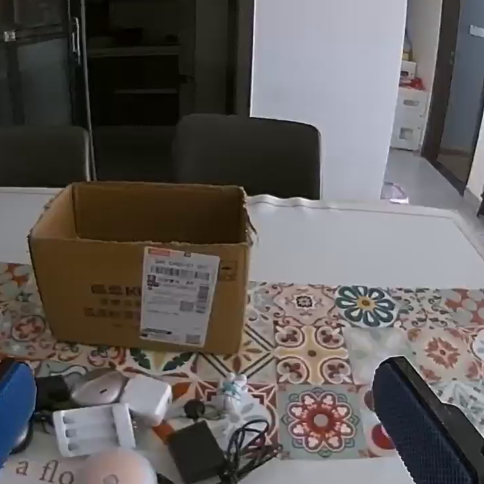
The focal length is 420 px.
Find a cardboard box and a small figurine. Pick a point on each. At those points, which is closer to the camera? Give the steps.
Cardboard box: pixel (87, 294), depth: about 44.7 cm
Small figurine: pixel (117, 481), depth: about 30.7 cm
Compare the depths: 30.7 < 44.7
Answer: small figurine
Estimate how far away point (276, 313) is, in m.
0.550
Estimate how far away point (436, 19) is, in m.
2.911
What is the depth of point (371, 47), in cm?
140.4
